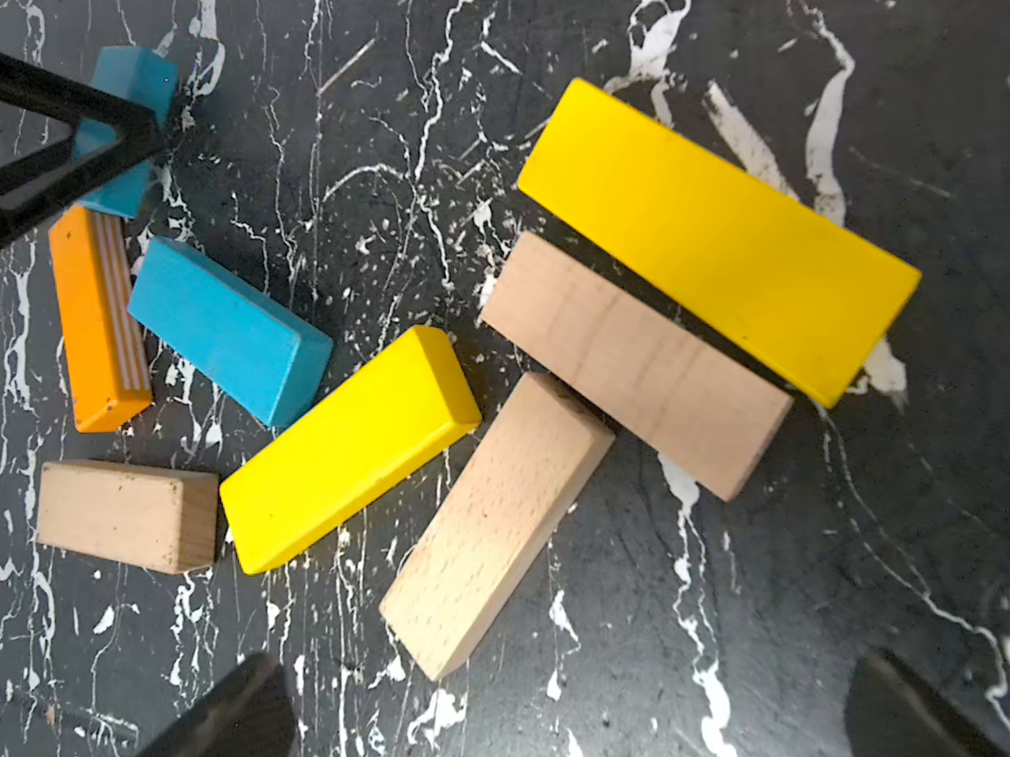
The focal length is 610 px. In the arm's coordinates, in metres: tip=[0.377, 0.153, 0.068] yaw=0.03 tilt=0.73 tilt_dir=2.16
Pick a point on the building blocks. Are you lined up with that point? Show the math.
Building blocks: pixel (386, 424)
Going straight down, the gripper lands at: (676, 593)
Error right in the picture ≈ -0.078 m
Error up in the picture ≈ 0.037 m
Picture right, in the arm's axes = (cos(yaw), sin(yaw)) = (cos(0.03), sin(0.03)) = (1.000, 0.030)
Picture up, in the arm's axes = (-sin(yaw), cos(yaw)) = (-0.030, 1.000)
Move = error right × picture right + error up × picture up = -0.078 × (1.000, 0.030) + 0.037 × (-0.030, 1.000) = (-0.079, 0.035) m
Target = tip + move = (0.377, 0.153) + (-0.079, 0.035) = (0.298, 0.188) m
Distance to move = √((-0.079)² + 0.035²) = 0.086 m
Lined up (within 0.02 m)? 0.086 ≥ 0.02, so no
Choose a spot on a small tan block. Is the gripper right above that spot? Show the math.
Small tan block: pixel (129, 515)
Going straight down, the gripper lands at: (676, 593)
Error right in the picture ≈ -0.198 m
Error up in the picture ≈ 0.006 m
Picture right, in the arm's axes = (cos(yaw), sin(yaw)) = (cos(0.03), sin(0.03)) = (1.000, 0.030)
Picture up, in the arm's axes = (-sin(yaw), cos(yaw)) = (-0.030, 1.000)
Move = error right × picture right + error up × picture up = -0.198 × (1.000, 0.030) + 0.006 × (-0.030, 1.000) = (-0.198, 0.000) m
Target = tip + move = (0.377, 0.153) + (-0.198, 0.000) = (0.179, 0.153) m
Distance to move = √((-0.198)² + 0.000²) = 0.198 m
Lined up (within 0.02 m)? 0.198 ≥ 0.02, so no
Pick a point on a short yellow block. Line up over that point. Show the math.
Short yellow block: pixel (310, 479)
Going straight down, the gripper lands at: (676, 593)
Error right in the picture ≈ -0.106 m
Error up in the picture ≈ 0.022 m
Picture right, in the arm's axes = (cos(yaw), sin(yaw)) = (cos(0.03), sin(0.03)) = (1.000, 0.030)
Picture up, in the arm's axes = (-sin(yaw), cos(yaw)) = (-0.030, 1.000)
Move = error right × picture right + error up × picture up = -0.106 × (1.000, 0.030) + 0.022 × (-0.030, 1.000) = (-0.107, 0.019) m
Target = tip + move = (0.377, 0.153) + (-0.107, 0.019) = (0.270, 0.172) m
Distance to move = √((-0.107)² + 0.019²) = 0.109 m
Lined up already (within 0.02 m)? 0.109 ≥ 0.02, so no
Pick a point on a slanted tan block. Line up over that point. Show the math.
Slanted tan block: pixel (492, 522)
Going straight down, the gripper lands at: (676, 593)
Error right in the picture ≈ -0.044 m
Error up in the picture ≈ 0.014 m
Picture right, in the arm's axes = (cos(yaw), sin(yaw)) = (cos(0.03), sin(0.03)) = (1.000, 0.030)
Picture up, in the arm's axes = (-sin(yaw), cos(yaw)) = (-0.030, 1.000)
Move = error right × picture right + error up × picture up = -0.044 × (1.000, 0.030) + 0.014 × (-0.030, 1.000) = (-0.044, 0.013) m
Target = tip + move = (0.377, 0.153) + (-0.044, 0.013) = (0.333, 0.166) m
Distance to move = √((-0.044)² + 0.013²) = 0.046 m
Lined up already (within 0.02 m)? 0.046 ≥ 0.02, so no
